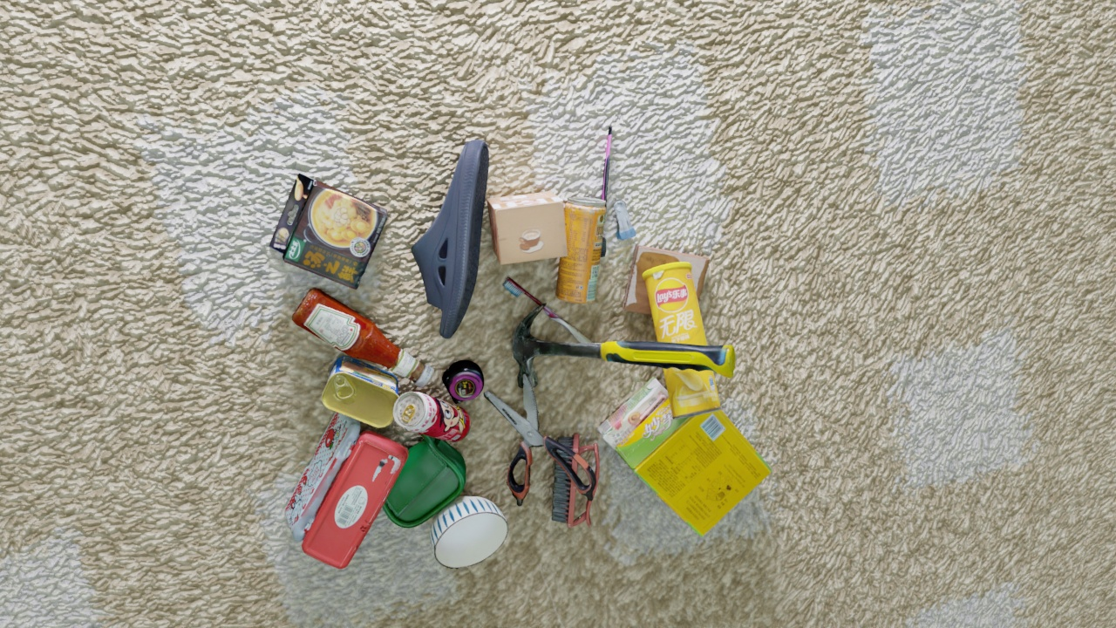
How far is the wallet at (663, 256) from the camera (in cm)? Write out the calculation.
Edge pixels: (629, 277), (702, 289)
Actual size parallel to the image plane ≈ 11.0 cm
Size in the image = √((702 - 629)² + (289 - 277)²) = 74 px
Focal length ≈ 800 px
Depth = focal length · actual size / size in the image = 800 · 11.0 / 74 = 118.9 cm
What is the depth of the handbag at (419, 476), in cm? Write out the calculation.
Edge pixels: (442, 440), (404, 527)
Actual size parallel to the image plane ≈ 14.1 cm
Size in the image = √((442 - 404)² + (527 - 440)²) = 95 px
Depth = focal length · actual size / size in the image = 800 · 14.1 / 95 = 118.7 cm
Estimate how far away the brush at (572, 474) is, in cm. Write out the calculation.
Edge pixels: (572, 435), (579, 524)
Actual size parallel to the image plane ≈ 13.8 cm
Size in the image = √((579 - 572)² + (524 - 435)²) = 89 px
Depth = focal length · actual size / size in the image = 800 · 13.8 / 89 = 124.0 cm
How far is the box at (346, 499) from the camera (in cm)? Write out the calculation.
Edge pixels: (373, 432), (307, 555)
Actual size parallel to the image plane ≈ 19.7 cm
Size in the image = √((373 - 307)² + (555 - 432)²) = 140 px
Depth = focal length · actual size / size in the image = 800 · 19.7 / 140 = 112.6 cm
